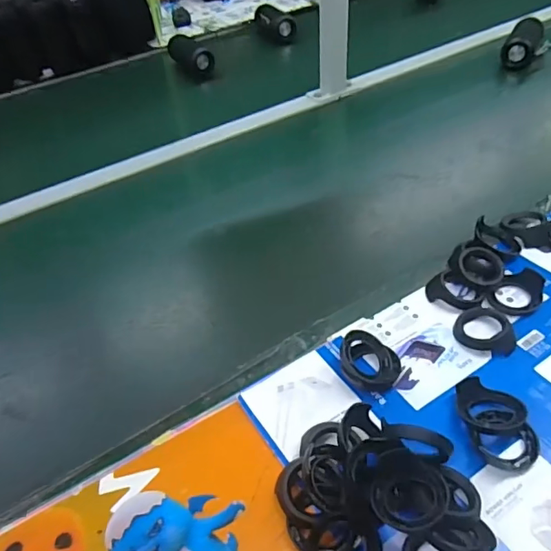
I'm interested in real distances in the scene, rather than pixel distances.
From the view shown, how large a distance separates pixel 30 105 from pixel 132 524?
1201 mm

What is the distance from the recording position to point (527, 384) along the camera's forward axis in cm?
52.6

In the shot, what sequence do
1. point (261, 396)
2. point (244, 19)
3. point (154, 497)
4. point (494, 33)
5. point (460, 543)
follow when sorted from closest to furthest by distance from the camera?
point (460, 543) < point (154, 497) < point (261, 396) < point (494, 33) < point (244, 19)

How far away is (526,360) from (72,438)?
0.553m

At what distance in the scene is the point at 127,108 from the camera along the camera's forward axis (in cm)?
153.5

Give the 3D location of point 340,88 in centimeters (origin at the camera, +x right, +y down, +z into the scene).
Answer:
(13.7, -39.3, 107.5)

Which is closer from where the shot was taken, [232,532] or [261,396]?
[232,532]

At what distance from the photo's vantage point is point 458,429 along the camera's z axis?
49.0 centimetres

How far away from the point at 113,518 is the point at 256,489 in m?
0.131

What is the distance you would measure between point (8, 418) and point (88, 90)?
1.117 metres

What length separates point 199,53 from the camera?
1.196 meters

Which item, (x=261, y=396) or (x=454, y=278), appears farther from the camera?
(x=454, y=278)

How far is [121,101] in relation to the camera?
4.958 ft

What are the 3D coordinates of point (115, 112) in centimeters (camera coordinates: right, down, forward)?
(-48.0, -48.8, 151.3)

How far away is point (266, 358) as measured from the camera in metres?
0.573

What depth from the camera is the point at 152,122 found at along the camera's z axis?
1.601 metres

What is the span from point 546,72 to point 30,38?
1208 millimetres

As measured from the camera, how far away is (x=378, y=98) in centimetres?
112.5

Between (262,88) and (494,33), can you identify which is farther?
(262,88)

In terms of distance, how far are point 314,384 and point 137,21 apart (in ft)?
4.086

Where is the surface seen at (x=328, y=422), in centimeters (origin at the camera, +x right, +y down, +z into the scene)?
(5.2, 14.5, 49.0)

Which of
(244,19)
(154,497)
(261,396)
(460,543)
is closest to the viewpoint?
(460,543)

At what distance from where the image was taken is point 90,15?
1.315 meters
